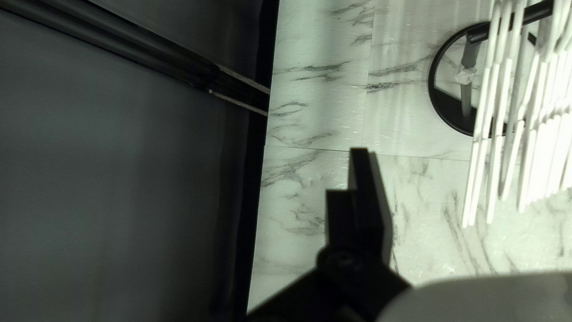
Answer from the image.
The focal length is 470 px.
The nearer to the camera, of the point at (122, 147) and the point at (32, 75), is the point at (32, 75).
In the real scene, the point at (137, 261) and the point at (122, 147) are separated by 159 millimeters, point to point.
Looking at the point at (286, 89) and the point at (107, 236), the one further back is the point at (286, 89).
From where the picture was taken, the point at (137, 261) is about 675 millimeters away.
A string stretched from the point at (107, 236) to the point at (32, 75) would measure 213 millimeters.
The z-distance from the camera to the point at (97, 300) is 607 millimeters.
